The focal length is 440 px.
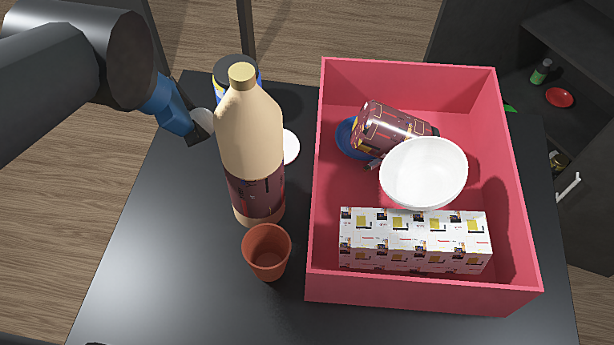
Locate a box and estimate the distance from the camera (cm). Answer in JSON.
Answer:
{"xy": [414, 240], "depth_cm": 62.0}

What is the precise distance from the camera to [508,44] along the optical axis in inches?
63.85

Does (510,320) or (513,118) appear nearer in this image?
(510,320)

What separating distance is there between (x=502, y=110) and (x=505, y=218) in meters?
0.177

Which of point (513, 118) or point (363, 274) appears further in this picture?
point (513, 118)

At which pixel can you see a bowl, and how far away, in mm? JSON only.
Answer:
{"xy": [424, 173], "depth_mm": 696}

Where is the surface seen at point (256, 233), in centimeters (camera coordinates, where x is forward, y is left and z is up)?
(64.9, 7.6, -9.0)

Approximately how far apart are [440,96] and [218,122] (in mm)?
476

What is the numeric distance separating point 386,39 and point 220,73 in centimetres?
177.3

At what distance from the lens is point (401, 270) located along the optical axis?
0.692 m

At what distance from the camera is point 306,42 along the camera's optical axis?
2.339m

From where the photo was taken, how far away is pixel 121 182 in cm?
183.7

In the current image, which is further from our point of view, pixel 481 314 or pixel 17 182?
pixel 17 182

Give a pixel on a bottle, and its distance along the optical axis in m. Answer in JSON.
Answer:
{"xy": [251, 148], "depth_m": 0.538}

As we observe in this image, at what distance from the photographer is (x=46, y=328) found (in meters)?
1.502

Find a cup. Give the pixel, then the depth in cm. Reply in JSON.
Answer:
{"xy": [267, 250], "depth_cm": 69.7}

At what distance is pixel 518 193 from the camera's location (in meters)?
0.640

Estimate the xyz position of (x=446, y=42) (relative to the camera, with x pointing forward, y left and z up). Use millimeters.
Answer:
(1402, -434, 408)

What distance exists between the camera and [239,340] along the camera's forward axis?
629 mm

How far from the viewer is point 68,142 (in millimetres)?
1944

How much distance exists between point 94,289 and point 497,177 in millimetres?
655
